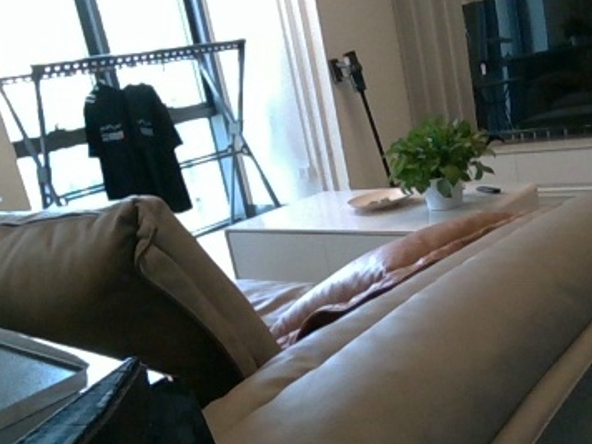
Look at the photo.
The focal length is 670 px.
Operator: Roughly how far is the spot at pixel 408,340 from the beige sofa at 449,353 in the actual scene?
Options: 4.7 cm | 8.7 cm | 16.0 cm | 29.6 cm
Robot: 4.7 cm
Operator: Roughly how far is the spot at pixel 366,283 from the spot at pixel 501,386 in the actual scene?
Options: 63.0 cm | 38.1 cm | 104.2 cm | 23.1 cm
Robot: 63.0 cm
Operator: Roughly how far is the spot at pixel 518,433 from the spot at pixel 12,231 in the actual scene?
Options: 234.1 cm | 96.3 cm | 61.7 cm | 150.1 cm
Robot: 61.7 cm
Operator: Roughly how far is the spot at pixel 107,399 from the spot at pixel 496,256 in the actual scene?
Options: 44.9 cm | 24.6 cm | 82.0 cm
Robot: 82.0 cm
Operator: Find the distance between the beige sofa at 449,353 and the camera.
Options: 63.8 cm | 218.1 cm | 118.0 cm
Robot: 63.8 cm
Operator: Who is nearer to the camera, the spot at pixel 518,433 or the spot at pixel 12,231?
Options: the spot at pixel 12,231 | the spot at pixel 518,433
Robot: the spot at pixel 518,433
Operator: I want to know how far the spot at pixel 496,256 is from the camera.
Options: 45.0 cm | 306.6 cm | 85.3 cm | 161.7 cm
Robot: 85.3 cm
